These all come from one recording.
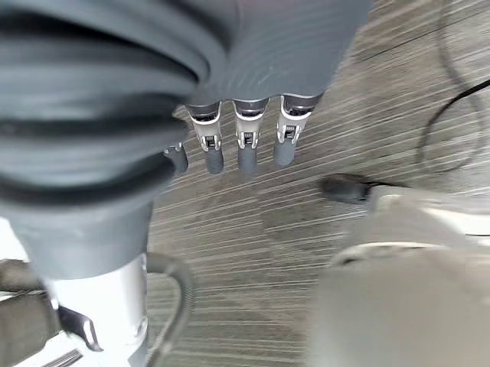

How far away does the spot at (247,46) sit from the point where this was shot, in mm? around 63 millimetres
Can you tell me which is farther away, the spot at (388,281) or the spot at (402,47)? the spot at (402,47)
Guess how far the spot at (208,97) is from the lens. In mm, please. around 91 millimetres
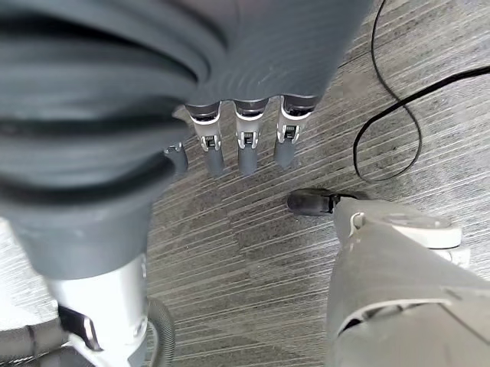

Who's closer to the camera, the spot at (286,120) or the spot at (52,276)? the spot at (52,276)
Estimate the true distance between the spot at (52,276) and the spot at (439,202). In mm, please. around 681 millimetres
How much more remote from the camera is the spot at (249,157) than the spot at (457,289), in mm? around 80 millimetres
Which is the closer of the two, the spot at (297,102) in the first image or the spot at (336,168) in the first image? the spot at (297,102) in the first image
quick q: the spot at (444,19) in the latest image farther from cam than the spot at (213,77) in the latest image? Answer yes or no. yes
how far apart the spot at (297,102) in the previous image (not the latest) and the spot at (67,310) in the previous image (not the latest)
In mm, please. around 128 millimetres
